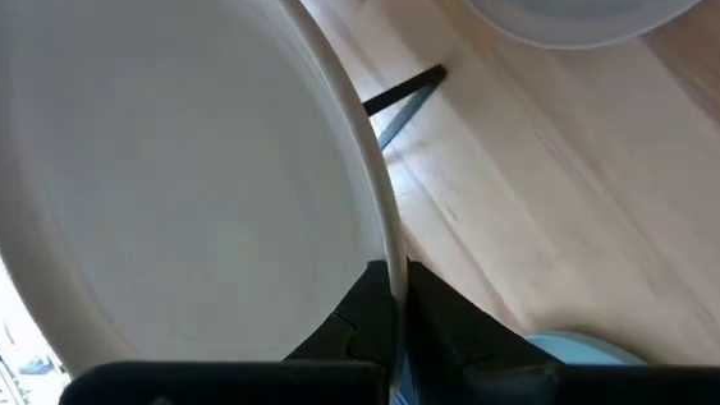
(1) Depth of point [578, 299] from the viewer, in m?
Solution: 0.334
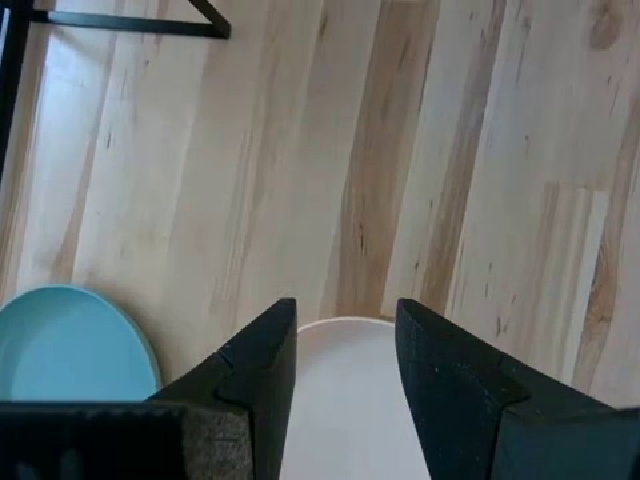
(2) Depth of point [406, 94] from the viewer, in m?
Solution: 0.320
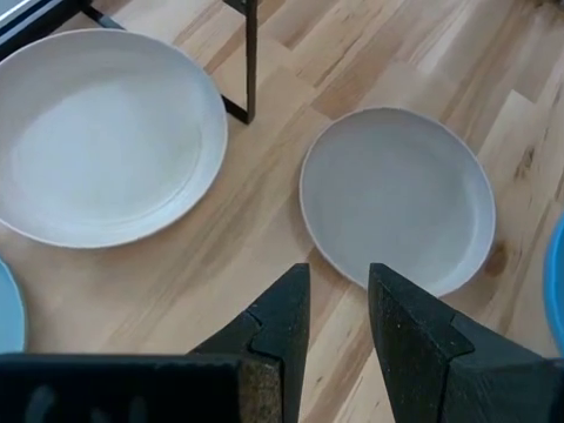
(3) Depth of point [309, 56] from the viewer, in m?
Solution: 0.405
